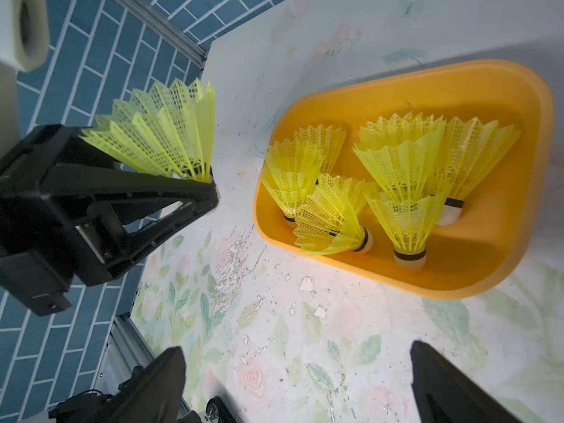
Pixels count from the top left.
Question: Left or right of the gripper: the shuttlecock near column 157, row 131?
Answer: That's left.

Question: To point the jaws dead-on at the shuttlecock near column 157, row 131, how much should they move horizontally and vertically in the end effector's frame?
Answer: It's 0.075 metres to the left and 0.070 metres up.

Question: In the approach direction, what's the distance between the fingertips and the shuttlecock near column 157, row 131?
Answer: That'd be 0.075 metres.

